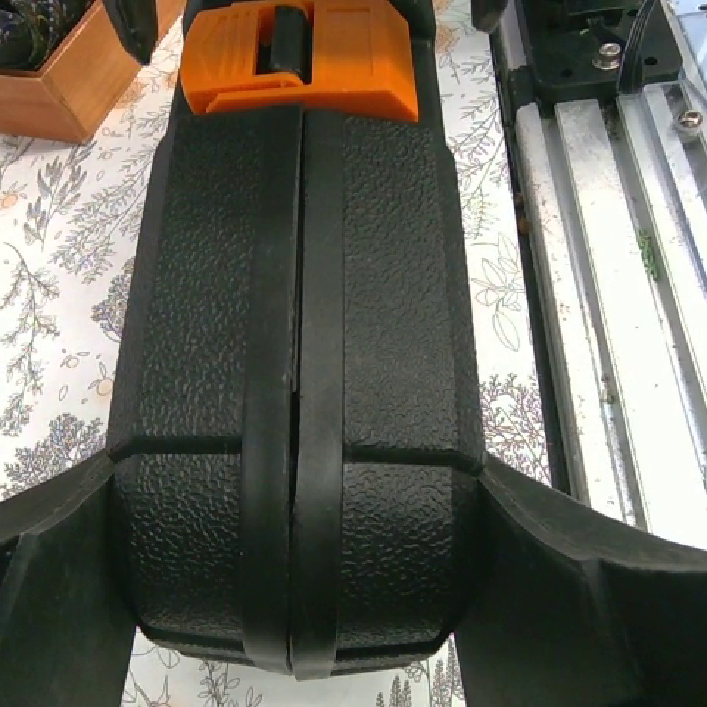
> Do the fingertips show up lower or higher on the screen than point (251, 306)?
lower
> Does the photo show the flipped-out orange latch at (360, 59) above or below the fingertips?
above
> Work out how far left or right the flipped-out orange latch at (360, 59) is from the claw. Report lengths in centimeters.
1.5 right
